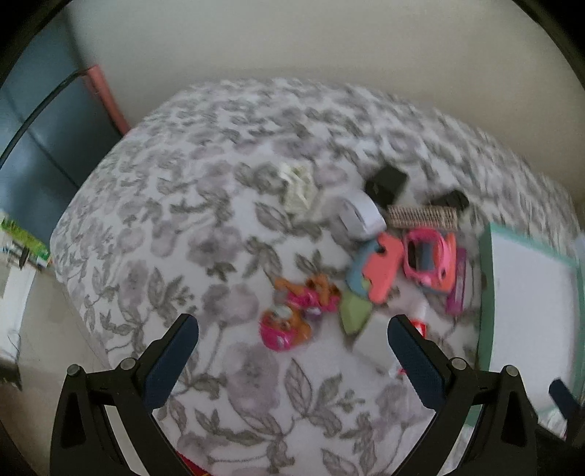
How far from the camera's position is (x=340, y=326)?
198mm

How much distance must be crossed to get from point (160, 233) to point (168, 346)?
9.72 inches

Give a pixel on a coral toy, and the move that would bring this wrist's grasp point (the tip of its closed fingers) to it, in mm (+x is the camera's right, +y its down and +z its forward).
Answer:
(384, 267), offset (87, -20, 67)

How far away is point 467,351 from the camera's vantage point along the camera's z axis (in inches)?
6.42

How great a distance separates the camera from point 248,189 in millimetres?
285

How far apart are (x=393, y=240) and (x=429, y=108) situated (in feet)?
1.238

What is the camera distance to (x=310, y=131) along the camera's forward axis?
330 millimetres

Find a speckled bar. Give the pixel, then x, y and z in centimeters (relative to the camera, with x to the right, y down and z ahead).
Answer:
[422, 216], at (13.8, -3.7, 20.7)

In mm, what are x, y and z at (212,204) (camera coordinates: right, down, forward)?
(-105, -63, 282)

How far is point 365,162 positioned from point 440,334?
0.237 metres

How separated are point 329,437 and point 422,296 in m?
0.165

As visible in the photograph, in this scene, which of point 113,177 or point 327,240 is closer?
point 327,240

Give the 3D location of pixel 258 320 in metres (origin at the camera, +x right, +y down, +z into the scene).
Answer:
(-0.032, 0.066, 0.209)

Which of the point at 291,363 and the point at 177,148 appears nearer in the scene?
the point at 291,363

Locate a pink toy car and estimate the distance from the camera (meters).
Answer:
(427, 260), 0.198 meters

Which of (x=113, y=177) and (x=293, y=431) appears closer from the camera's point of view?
(x=293, y=431)

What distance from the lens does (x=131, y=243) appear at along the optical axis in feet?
0.905

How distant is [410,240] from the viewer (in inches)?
8.44

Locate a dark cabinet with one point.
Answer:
(44, 135)

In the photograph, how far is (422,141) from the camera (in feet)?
0.908

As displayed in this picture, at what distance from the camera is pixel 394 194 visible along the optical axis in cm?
22.2
